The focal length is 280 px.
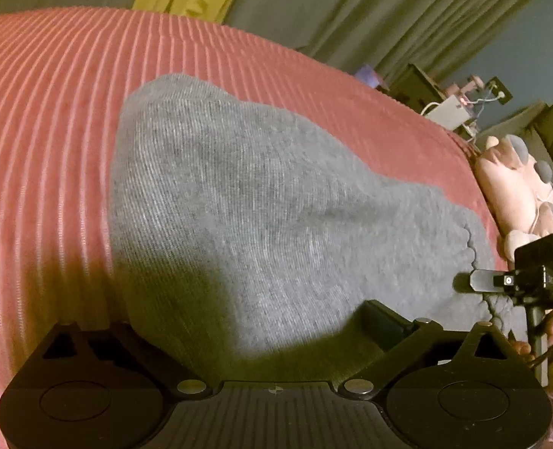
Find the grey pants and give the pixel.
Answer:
(259, 212)

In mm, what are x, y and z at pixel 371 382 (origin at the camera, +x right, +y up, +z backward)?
(24, -39, -61)

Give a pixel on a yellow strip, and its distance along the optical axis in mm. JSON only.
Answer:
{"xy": [182, 0], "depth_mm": 634}

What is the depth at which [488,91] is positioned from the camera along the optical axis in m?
1.309

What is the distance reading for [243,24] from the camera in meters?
0.771

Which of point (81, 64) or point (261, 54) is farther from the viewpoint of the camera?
point (261, 54)

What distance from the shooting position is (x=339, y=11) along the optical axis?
81.1cm

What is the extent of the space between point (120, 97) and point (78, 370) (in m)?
0.205

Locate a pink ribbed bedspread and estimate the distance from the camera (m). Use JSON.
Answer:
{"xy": [46, 145], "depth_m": 0.134}

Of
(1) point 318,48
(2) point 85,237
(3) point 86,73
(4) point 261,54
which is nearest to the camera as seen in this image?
(2) point 85,237

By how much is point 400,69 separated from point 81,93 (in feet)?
4.820

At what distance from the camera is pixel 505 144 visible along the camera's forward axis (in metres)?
0.497

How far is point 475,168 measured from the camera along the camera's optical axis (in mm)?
589

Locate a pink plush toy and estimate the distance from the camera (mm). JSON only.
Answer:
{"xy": [509, 182], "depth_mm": 479}

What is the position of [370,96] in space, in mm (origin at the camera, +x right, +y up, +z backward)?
(172, 237, -468)

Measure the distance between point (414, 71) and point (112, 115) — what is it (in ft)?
4.961

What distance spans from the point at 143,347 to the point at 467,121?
4.991ft

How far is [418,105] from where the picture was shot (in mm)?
1185

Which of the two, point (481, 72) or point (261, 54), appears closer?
point (261, 54)

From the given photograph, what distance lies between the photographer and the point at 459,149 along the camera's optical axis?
2.219 feet

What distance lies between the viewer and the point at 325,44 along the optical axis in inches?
37.91
